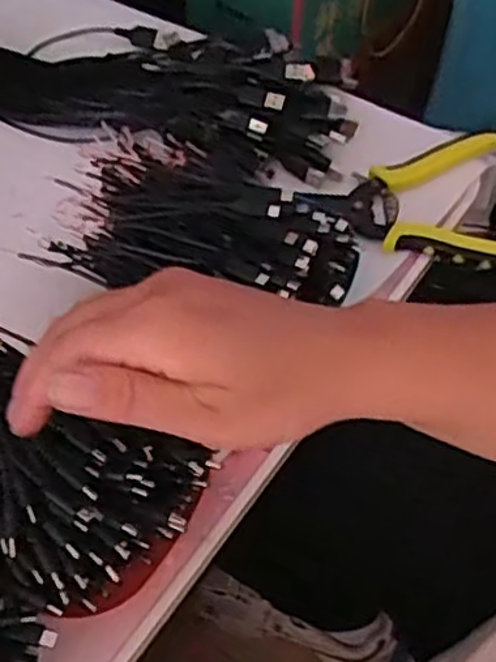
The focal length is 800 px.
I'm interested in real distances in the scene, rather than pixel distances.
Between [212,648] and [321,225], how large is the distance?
1.938 feet

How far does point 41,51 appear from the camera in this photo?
66.8 cm

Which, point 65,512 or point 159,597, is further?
point 159,597

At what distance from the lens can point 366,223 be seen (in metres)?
0.559

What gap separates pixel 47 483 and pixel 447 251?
12.05 inches

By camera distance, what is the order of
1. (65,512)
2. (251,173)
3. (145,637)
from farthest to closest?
(251,173) → (145,637) → (65,512)

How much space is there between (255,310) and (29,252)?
24.4cm

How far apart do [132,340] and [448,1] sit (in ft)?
2.350

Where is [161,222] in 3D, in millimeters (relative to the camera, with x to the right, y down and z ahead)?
(-52, -63, 479)

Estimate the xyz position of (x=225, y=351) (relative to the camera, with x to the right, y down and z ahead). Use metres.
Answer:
(-0.009, 0.008, 0.295)

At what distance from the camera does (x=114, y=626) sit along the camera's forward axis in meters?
0.407

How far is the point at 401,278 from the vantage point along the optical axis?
1.794 ft

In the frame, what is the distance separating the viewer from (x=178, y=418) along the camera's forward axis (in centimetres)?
29.4

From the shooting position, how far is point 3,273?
537 millimetres

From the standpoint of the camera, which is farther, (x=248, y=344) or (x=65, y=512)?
(x=65, y=512)

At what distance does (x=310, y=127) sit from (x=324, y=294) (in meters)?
0.153

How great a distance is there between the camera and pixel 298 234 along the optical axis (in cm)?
45.3

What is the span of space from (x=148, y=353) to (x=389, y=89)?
0.745 metres

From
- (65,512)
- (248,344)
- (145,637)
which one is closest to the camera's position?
(248,344)

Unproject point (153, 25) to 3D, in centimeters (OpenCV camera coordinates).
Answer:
(-7.9, -24.7, 68.1)

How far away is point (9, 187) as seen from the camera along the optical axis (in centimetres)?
58.6

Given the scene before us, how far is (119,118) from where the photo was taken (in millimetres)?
596

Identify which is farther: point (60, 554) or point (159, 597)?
point (159, 597)
